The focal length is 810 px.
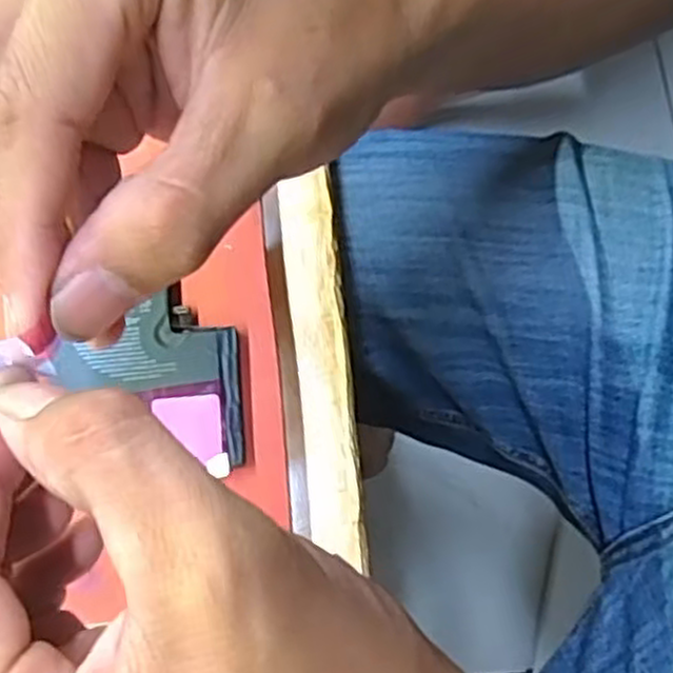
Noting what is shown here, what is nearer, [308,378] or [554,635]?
[308,378]

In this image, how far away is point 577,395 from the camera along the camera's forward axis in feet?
1.456

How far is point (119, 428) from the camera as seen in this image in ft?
0.428

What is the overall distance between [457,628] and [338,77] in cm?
87.9

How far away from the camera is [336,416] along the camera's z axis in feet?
0.899

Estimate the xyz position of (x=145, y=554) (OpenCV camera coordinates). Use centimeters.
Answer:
(-3.1, 3.5, 12.4)

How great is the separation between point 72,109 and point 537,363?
1.091ft

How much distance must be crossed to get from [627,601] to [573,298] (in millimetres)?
153

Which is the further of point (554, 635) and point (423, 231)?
point (554, 635)

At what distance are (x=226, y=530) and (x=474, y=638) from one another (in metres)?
0.894

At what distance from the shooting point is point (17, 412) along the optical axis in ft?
0.479

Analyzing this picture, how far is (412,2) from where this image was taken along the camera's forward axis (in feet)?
0.680

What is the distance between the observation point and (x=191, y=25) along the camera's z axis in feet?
0.540

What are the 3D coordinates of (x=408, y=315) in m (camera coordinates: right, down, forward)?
(0.036, -0.009, 0.445)

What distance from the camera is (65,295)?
0.522 ft

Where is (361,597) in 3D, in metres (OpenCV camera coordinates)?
(0.004, 0.046, 0.140)

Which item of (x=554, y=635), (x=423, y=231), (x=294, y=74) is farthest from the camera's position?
(x=554, y=635)

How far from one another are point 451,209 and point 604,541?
19.4 cm

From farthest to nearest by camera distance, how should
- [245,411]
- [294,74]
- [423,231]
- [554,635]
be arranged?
[554,635] > [423,231] > [245,411] > [294,74]

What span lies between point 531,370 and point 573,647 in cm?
14.5

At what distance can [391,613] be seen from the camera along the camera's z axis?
0.471 feet

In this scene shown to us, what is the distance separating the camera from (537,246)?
0.431 m
